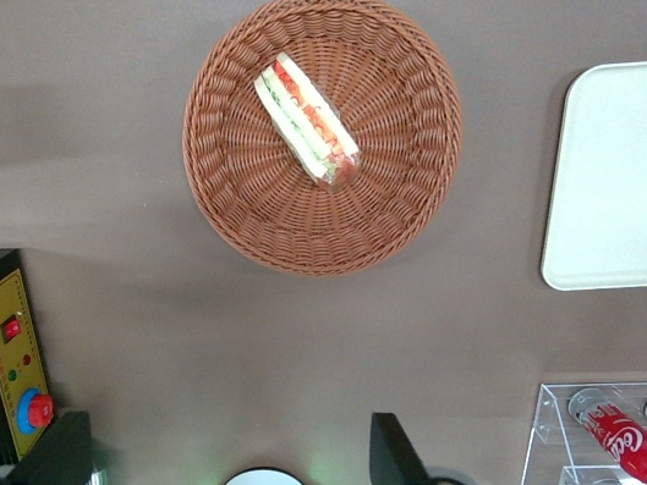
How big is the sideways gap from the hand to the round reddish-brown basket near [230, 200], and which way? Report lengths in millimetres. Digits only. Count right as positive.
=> -32
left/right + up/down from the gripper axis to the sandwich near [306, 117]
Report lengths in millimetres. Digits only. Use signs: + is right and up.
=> +49, +145
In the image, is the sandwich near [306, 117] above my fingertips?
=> Yes.
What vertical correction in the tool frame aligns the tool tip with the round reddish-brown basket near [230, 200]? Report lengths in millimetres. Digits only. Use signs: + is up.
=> +64
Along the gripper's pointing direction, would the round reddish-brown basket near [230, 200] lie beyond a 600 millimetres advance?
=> No.
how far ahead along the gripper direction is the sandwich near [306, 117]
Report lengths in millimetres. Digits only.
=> 318
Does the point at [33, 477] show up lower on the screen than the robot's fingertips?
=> Yes.
